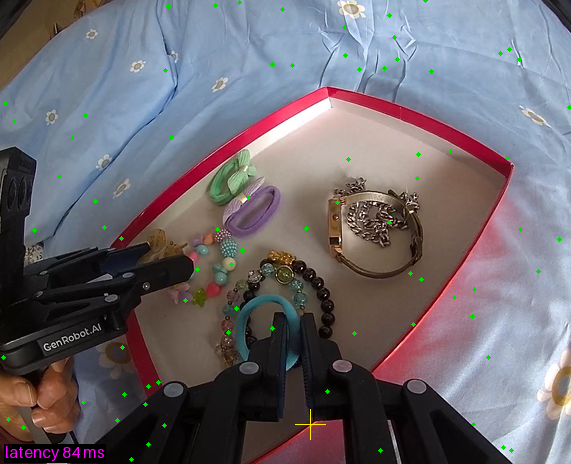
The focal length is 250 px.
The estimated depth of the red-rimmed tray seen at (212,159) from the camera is 0.215 m.
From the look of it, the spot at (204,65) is 0.501 m from the camera.
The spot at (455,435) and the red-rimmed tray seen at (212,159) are 0.245 m apart.
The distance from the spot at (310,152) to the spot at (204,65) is 0.516 m.
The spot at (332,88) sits 0.235 m from the camera.
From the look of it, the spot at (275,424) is 0.097 m from the camera.
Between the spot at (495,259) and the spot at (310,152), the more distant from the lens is the spot at (310,152).
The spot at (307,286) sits 0.141 m from the camera.
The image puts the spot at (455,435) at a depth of 0.036 m.
